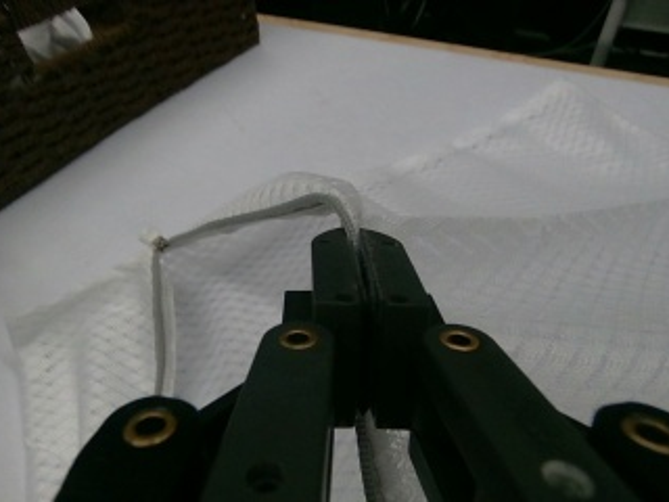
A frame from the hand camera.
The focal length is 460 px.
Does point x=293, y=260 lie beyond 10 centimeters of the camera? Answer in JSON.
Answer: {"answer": true}
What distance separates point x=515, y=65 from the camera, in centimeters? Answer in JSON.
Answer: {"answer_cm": 37.9}
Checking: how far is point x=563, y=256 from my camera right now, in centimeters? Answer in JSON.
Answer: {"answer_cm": 23.3}
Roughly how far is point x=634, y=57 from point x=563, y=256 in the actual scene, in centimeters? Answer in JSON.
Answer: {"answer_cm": 152.9}
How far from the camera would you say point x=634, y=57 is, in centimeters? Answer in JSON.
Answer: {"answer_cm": 140.5}
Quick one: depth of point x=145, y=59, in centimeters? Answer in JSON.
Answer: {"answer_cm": 35.3}
